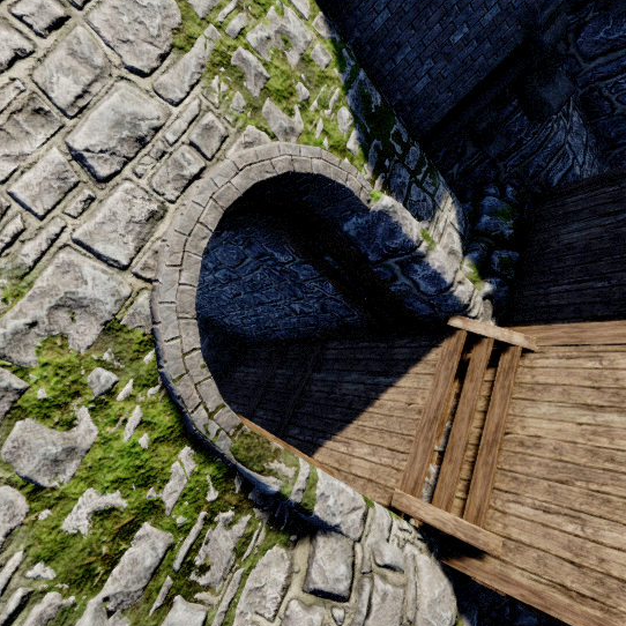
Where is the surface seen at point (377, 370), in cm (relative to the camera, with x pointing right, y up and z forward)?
(101, -92, 600)

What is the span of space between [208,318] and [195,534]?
865cm

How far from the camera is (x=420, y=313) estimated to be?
576 cm

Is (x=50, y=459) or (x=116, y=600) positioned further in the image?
(x=116, y=600)

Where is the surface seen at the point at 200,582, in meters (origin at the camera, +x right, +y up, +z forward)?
(-0.89, -2.12, 2.84)

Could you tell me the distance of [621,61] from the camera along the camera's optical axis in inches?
272

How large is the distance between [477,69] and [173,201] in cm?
478

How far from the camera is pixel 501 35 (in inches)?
202

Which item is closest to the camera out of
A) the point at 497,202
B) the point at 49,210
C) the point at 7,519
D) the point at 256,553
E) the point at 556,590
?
the point at 7,519

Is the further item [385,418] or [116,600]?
[385,418]

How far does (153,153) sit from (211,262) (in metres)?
4.95

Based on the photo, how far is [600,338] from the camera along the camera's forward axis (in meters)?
4.54

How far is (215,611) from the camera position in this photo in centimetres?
289

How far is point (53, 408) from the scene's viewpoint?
2347mm

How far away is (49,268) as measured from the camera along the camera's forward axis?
2.40m

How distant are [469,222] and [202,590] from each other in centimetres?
599

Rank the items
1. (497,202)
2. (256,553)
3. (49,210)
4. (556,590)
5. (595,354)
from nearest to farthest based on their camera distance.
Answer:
1. (49,210)
2. (256,553)
3. (556,590)
4. (595,354)
5. (497,202)

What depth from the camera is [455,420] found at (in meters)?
4.76

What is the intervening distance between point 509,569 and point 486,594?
820 millimetres

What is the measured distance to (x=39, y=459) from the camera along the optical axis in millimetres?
2273

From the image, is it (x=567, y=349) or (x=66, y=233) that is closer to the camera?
(x=66, y=233)

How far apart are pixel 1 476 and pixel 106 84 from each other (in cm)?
282

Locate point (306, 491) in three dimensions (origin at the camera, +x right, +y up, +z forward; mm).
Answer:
(-66, -1587, 3271)
